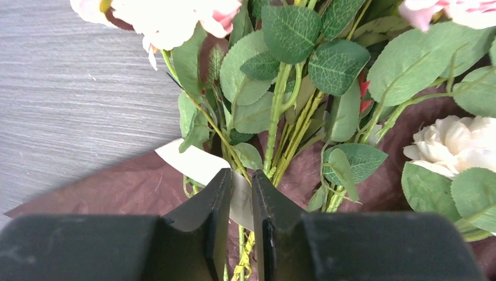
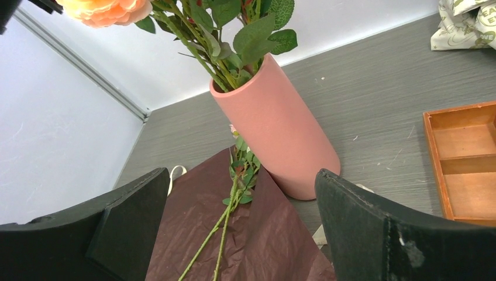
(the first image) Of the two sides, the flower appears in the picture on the right.
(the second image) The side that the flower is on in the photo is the left.
